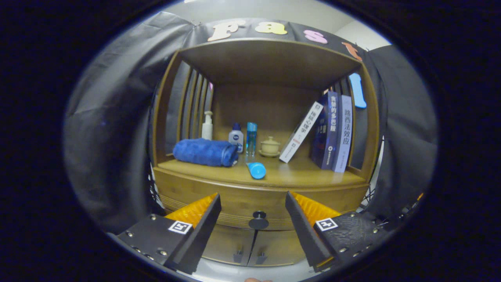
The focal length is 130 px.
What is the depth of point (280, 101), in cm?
56.3
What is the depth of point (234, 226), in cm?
23.2
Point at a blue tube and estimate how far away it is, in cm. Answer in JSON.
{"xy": [256, 170], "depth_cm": 24.8}
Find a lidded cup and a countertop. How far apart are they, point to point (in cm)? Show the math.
Lidded cup: at (270, 146), depth ≈ 48.0 cm
Countertop: at (305, 174), depth ≈ 29.9 cm
Gap in the image plane ≈ 10.7 cm
Depth gap = 48.0 - 29.9 = 18.1 cm
Total distance = √(gap in the image plane² + depth gap²) = √(10.7² + 18.1²) = 21.0 cm
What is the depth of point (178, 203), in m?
0.243
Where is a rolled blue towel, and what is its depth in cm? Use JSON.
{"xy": [205, 152], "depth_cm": 30.7}
